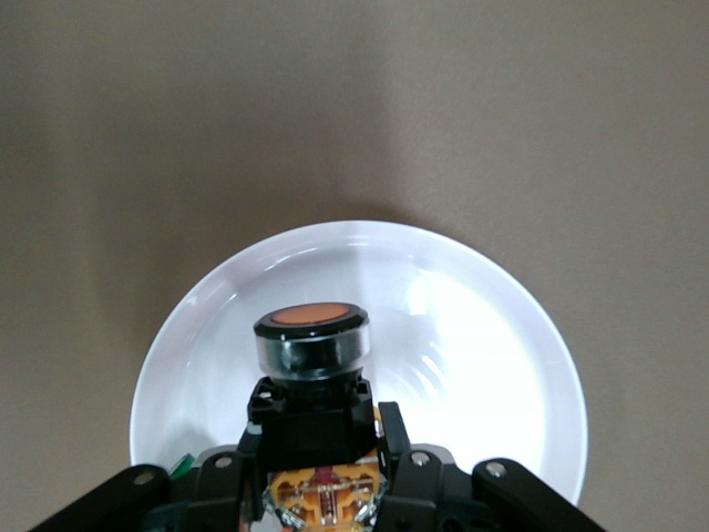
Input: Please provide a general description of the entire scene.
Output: A glossy round white plate rests on a plain beige-brown surface, with bright light reflecting from its right side. In front of it, at the bottom of the picture, is a black mechanical assembly with a black and silver cylinder topped by an orange disc. Below the cylinder is a translucent orange component, and black arms extend to either side.
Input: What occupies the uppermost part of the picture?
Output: A plain beige-brown surface
Input: If I'm looking through this camera, how far away is the plate @ (487, 331)?
Output: About 18 cm.
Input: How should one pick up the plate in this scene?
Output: It should be grasped gently by an exposed part of its rim and kept level.
Input: Please report the distance between the lens and the spot at (335, 249).
Output: About 17 cm.
Input: Estimate the distance from the camera to the point @ (310, 353).
Output: About 12 cm.
